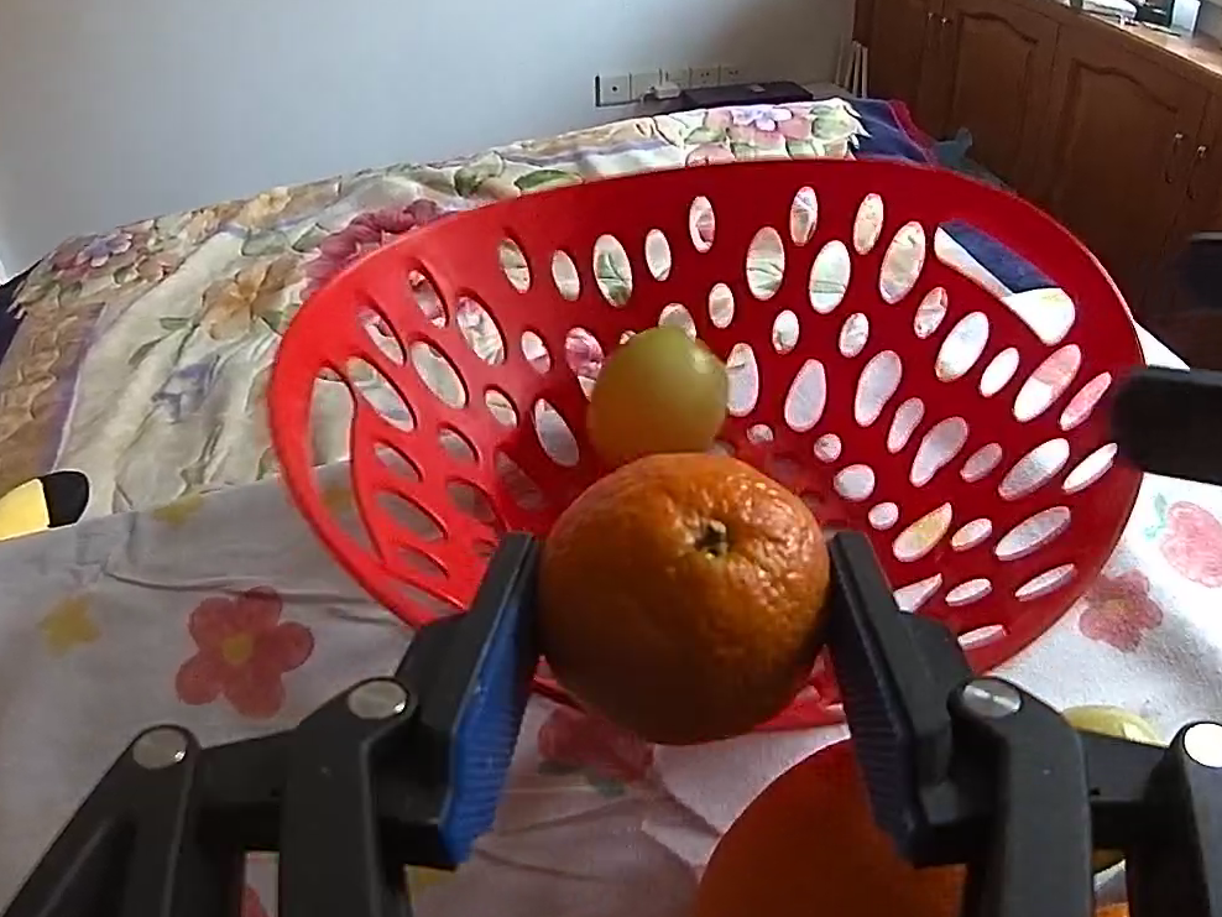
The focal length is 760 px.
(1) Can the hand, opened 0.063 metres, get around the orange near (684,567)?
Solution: yep
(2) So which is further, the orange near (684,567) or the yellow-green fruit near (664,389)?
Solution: yellow-green fruit
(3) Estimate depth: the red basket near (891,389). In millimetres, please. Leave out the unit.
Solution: 292
